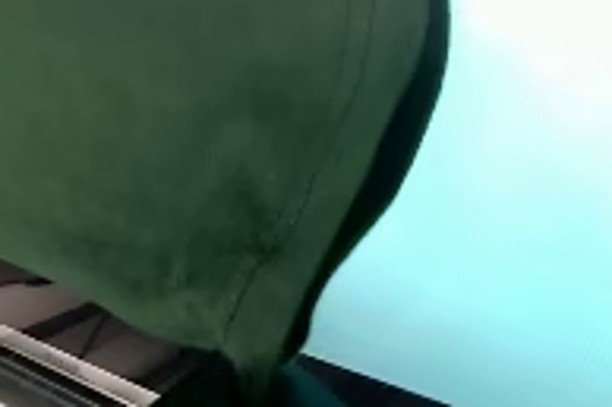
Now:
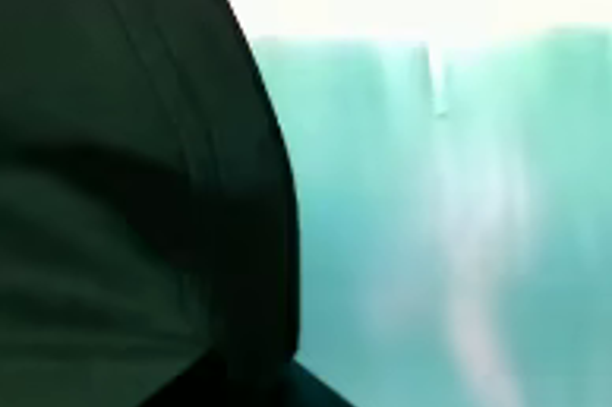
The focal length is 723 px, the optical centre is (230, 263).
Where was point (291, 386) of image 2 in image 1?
on the gripper
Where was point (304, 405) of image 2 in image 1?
on the gripper
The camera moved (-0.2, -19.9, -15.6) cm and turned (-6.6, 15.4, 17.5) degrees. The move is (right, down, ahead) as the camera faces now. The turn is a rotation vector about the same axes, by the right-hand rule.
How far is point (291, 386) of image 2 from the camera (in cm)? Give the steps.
In image 1: it moves with the camera, so can't triangulate
Depth by eye ≈ 16.6 cm
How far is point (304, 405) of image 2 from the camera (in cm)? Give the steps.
In image 1: it moves with the camera, so can't triangulate
Depth by eye ≈ 15.7 cm
